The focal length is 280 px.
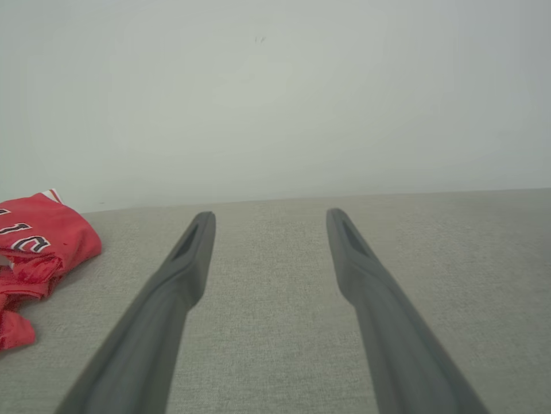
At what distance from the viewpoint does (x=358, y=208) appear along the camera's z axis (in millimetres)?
429

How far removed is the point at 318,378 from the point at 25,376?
0.729 ft

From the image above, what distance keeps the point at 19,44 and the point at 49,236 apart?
0.43 metres

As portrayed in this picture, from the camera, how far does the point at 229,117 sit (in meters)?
0.57

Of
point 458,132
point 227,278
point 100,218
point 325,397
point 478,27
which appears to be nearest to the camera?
point 325,397

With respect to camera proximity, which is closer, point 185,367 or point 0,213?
point 185,367

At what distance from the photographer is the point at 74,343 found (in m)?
0.23

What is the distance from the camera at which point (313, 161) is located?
62.0 centimetres

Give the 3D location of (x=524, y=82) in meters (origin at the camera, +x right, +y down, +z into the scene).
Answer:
(0.544, -0.272, 0.568)

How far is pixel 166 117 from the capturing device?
1.838ft

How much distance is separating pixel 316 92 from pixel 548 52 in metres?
0.51

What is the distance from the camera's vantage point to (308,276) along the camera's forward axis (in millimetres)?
290

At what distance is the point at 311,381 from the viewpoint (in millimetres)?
201

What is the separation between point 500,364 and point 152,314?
0.844ft

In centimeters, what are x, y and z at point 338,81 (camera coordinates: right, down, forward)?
(12.6, -25.0, 54.6)

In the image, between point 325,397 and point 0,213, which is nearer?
point 325,397

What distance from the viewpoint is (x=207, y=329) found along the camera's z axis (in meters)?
0.24

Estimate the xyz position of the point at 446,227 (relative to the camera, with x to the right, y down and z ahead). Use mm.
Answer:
(226, 28, 362)

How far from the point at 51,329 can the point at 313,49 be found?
55.7 cm

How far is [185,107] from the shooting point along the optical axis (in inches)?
21.76

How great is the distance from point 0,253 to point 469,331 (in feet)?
1.43

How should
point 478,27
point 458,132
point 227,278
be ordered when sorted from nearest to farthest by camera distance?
point 227,278 < point 478,27 < point 458,132

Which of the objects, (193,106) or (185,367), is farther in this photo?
(193,106)
